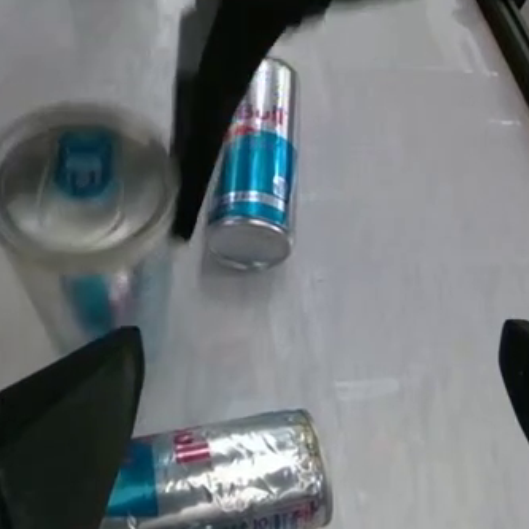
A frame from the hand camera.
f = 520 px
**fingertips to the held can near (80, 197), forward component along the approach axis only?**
The held can near (80, 197): 3.7 centimetres.

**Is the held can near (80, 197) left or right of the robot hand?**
left

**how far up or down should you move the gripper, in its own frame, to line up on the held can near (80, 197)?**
Moving 2.6 centimetres up aligns it.

